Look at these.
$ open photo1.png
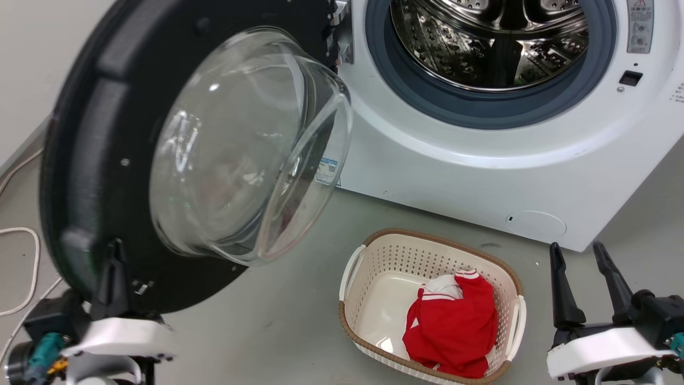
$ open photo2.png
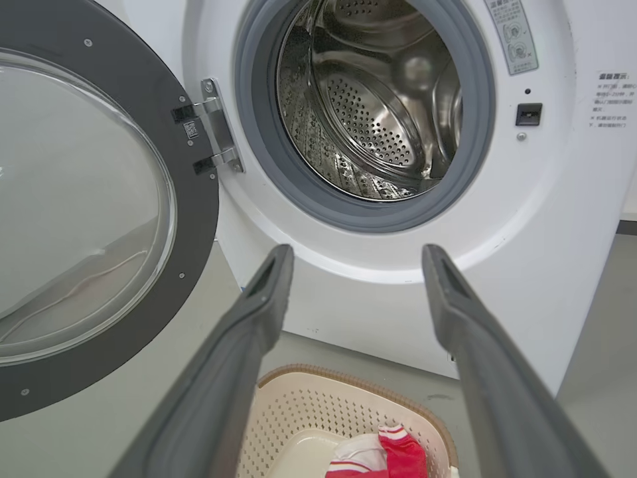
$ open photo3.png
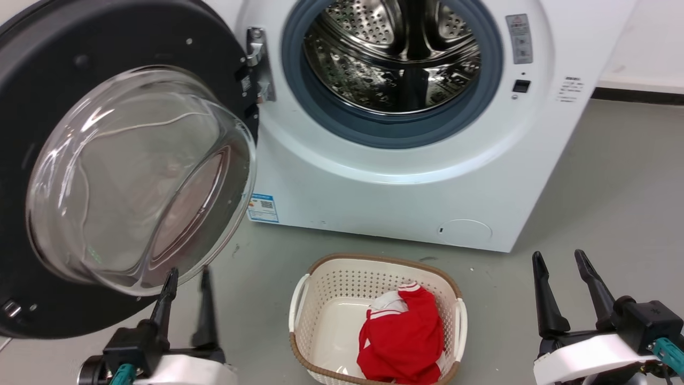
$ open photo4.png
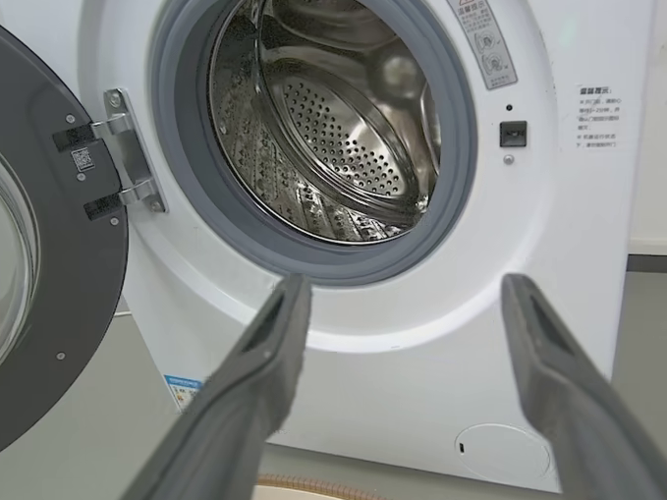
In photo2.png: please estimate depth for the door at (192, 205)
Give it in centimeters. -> 49.2 centimetres.
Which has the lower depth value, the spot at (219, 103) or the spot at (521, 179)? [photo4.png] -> The spot at (521, 179).
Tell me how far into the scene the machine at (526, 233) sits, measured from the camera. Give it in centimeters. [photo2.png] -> 35.2 centimetres.
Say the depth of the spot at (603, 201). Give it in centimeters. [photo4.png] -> 37.5 centimetres.
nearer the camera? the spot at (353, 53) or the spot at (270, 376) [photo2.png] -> The spot at (270, 376).
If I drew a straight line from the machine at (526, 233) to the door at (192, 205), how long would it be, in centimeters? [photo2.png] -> 44.3 centimetres.
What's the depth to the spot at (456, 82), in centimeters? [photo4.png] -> 39.7 centimetres.
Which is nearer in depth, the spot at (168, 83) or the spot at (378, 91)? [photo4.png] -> The spot at (168, 83).
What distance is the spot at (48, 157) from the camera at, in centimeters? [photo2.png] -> 38.0 centimetres.
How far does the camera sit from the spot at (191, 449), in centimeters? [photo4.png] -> 7.2 centimetres.
